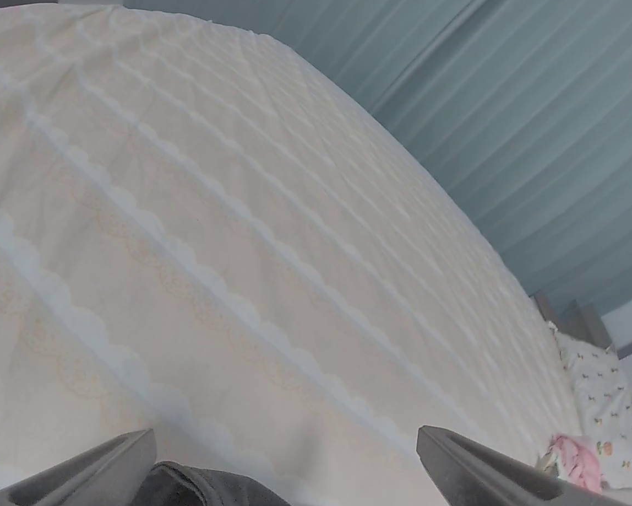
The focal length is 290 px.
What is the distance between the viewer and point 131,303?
0.446 ft

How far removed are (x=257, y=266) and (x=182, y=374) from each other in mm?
101

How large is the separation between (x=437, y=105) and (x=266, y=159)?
114.0 cm

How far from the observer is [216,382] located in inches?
5.53

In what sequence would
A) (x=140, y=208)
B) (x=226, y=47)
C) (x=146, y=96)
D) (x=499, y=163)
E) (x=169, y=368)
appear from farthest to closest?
(x=499, y=163), (x=226, y=47), (x=146, y=96), (x=140, y=208), (x=169, y=368)

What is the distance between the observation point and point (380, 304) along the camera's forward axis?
11.33 inches

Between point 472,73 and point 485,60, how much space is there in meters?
0.079

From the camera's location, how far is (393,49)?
108.8cm

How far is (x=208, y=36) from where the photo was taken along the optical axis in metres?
0.530

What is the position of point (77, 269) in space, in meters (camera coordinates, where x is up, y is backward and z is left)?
(-0.005, -0.125, 0.130)

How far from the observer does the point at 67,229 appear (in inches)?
5.27

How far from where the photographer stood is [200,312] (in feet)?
0.527

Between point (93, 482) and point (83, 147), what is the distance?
230 mm

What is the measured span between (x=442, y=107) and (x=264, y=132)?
43.24 inches

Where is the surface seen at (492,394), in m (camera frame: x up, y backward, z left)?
(-0.194, -0.349, -0.262)

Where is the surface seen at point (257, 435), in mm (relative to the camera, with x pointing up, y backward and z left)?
(-100, -136, 31)

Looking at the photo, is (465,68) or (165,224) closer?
(165,224)

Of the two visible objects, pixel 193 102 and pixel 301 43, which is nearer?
pixel 193 102

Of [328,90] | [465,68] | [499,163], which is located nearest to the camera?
[328,90]

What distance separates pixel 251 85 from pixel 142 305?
0.453 m

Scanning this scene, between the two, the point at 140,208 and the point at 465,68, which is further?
the point at 465,68

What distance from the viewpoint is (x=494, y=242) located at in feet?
4.347

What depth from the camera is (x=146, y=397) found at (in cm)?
11.2
